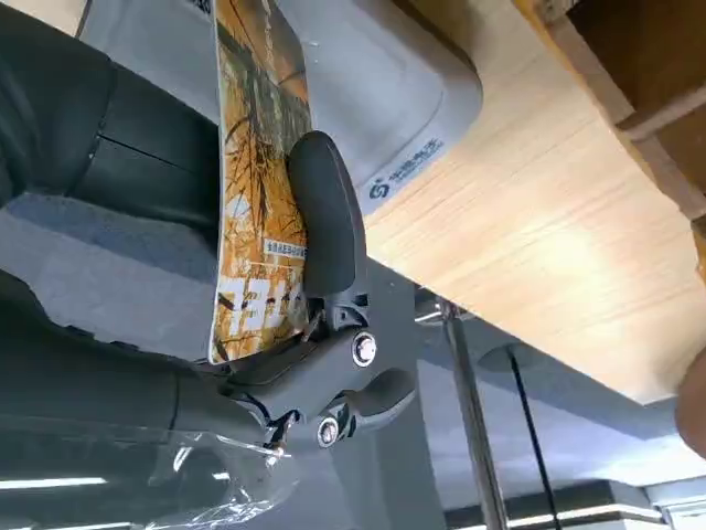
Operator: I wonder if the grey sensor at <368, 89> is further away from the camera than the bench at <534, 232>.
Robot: no
